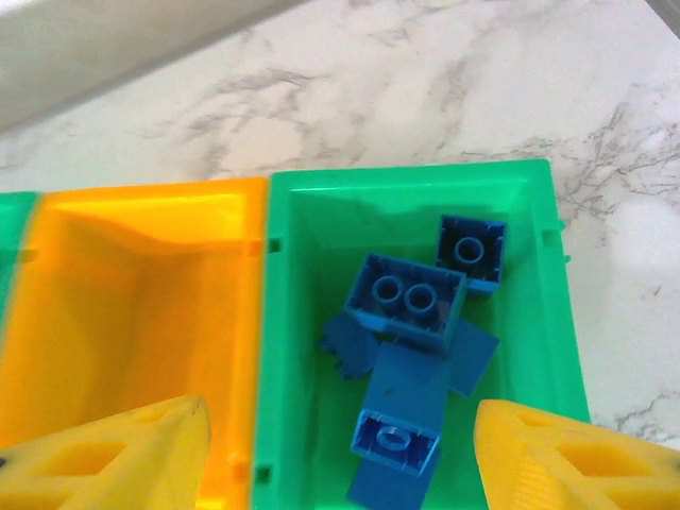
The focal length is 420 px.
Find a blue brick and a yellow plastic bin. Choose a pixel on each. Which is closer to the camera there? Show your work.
Blue brick: at (409, 300), depth ≈ 18.6 cm
Yellow plastic bin: at (135, 307), depth ≈ 26.1 cm
Compare the depths: 18.6 < 26.1
Closer to the camera: blue brick
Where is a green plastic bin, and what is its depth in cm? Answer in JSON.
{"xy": [332, 217], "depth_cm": 21.0}
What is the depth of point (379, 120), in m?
0.28
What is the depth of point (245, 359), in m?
0.17
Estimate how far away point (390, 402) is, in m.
0.17
